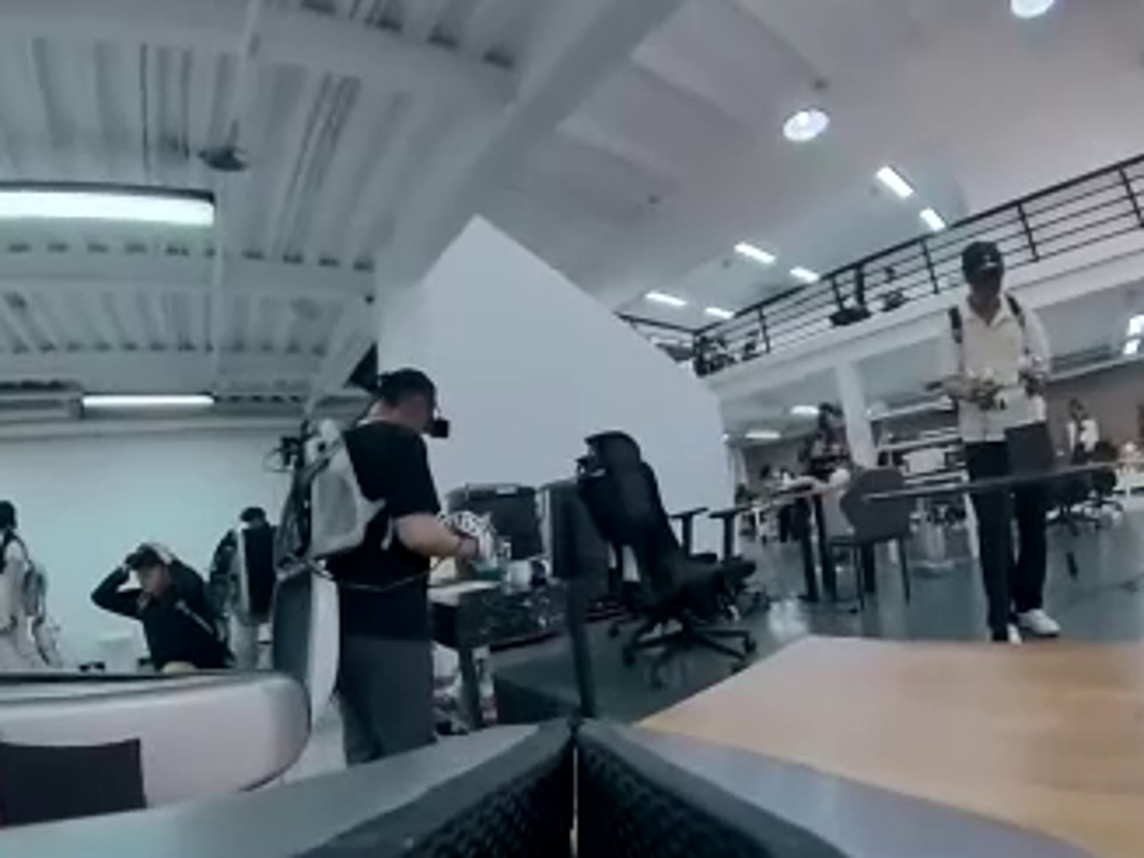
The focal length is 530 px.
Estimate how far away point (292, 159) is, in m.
2.206
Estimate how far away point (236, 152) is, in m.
1.663
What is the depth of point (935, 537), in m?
3.890
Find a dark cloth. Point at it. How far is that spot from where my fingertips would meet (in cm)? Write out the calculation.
Where the fingertips would meet: pixel (547, 720), depth ≈ 10.7 cm
Dark cloth: pixel (383, 579), depth ≈ 142.1 cm
Ahead = object depth - fingertip depth = 142.1 - 10.7 = 131.4 cm
Right of the fingertips ≈ -54.5 cm
Down from the fingertips ≈ 25.0 cm
Total distance = sqrt(ahead^2 + right^2 + down^2) = sqrt(131.4^2 + (-54.5)^2 + 25.0^2) = 144.4 cm
